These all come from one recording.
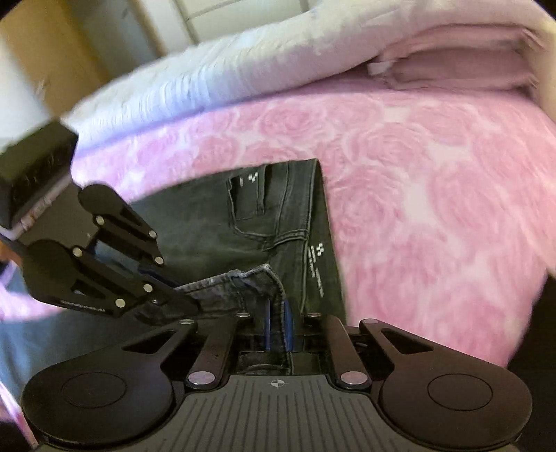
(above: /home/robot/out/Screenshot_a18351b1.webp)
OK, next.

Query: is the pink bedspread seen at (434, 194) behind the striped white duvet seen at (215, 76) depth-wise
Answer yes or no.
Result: no
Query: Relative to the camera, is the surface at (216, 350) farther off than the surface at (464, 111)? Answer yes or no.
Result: no
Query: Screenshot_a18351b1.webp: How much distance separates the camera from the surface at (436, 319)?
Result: Roughly 19.7 cm.
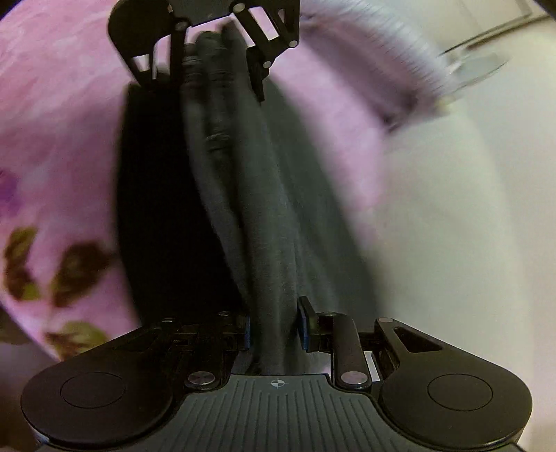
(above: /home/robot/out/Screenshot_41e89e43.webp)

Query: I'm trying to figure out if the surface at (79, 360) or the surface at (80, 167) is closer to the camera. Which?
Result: Looks like the surface at (79, 360).
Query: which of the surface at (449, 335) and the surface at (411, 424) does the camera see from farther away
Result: The surface at (449, 335) lies farther out.
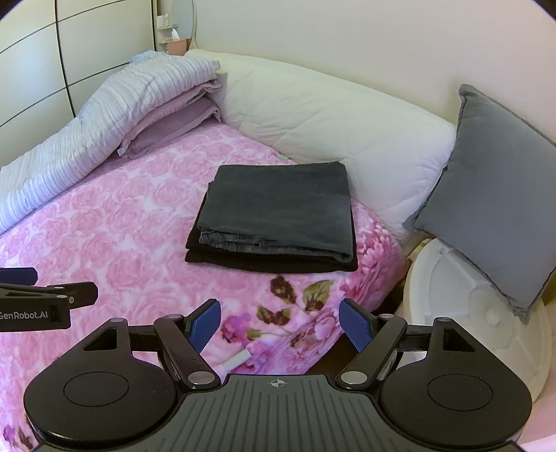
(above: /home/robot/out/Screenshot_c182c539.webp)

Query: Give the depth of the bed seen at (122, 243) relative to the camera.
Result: Around 57.3 cm.
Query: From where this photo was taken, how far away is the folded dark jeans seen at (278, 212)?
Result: Roughly 51.4 cm from the viewpoint.
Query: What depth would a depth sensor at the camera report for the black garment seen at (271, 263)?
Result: That's 48.4 cm.
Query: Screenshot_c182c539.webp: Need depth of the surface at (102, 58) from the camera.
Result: Depth: 142.5 cm.
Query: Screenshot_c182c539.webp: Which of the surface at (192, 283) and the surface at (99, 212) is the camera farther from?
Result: It would be the surface at (99, 212).
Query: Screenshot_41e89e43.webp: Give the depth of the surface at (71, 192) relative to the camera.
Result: The surface at (71, 192) sits about 20.4 cm away.
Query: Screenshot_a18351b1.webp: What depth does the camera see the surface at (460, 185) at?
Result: 25.7 cm.
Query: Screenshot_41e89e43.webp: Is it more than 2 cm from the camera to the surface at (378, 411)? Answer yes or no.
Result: yes
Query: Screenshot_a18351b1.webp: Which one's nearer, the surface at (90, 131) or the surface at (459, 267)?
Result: Going with the surface at (459, 267).
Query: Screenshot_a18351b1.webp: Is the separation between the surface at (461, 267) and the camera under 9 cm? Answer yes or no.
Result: no
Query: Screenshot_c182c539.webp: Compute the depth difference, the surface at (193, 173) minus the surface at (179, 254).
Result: Around 21.3 cm deeper.
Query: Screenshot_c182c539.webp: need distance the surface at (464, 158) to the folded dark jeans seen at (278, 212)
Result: My estimate is 44.4 cm.
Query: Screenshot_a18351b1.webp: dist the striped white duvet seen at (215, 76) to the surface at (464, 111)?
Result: Estimated: 51.8 cm.
